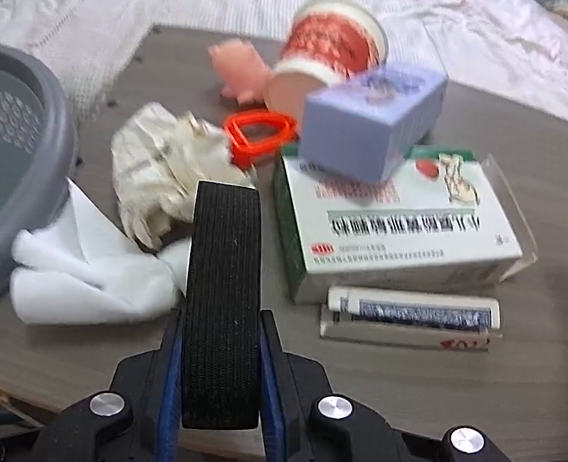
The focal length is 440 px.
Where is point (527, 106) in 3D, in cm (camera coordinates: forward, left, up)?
(36.6, -24.2, 11.5)

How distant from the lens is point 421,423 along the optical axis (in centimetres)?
18.3

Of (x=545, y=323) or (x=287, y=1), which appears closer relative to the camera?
(x=545, y=323)

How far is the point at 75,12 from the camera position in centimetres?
50.8

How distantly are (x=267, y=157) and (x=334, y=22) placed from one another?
9.9cm

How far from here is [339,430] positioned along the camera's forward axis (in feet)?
0.247

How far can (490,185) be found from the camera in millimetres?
241

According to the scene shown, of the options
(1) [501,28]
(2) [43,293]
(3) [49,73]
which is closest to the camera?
(2) [43,293]

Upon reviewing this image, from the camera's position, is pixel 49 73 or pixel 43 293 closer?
pixel 43 293

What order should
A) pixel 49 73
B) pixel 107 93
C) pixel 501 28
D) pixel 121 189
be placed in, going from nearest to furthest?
pixel 121 189 → pixel 49 73 → pixel 107 93 → pixel 501 28

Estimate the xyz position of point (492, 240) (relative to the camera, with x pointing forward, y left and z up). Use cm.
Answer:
(21.4, -11.2, -0.6)

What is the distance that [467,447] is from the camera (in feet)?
0.228

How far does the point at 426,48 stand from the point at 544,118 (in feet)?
0.931

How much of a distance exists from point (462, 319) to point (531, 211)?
0.131 metres

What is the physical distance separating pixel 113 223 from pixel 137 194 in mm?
42

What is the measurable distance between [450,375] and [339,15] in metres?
0.224

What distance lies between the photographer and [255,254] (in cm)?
12.4

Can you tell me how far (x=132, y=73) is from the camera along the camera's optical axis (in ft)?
0.974

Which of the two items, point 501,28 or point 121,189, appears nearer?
point 121,189

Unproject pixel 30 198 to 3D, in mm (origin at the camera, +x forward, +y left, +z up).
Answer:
(189, 124, 15)

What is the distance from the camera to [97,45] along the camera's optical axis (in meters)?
0.463

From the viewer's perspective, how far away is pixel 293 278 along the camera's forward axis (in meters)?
0.202

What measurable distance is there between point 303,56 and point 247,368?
0.196m
